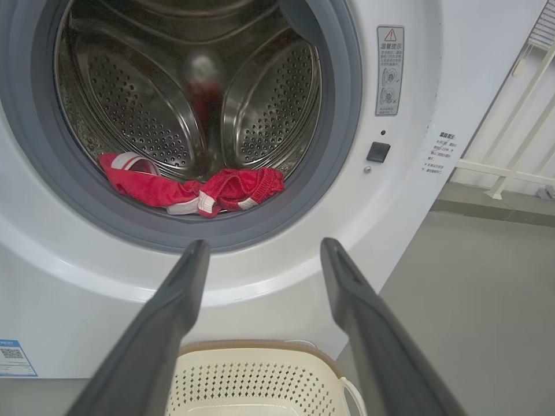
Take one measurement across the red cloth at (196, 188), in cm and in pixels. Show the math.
Actual size ≈ 21.4 cm
Edge pixels: (109, 180), (270, 196)
Size in the image = √((270 - 109)² + (196 - 180)²) = 162 px
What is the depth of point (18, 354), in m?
0.415
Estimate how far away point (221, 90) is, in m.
0.577
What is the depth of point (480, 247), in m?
1.229
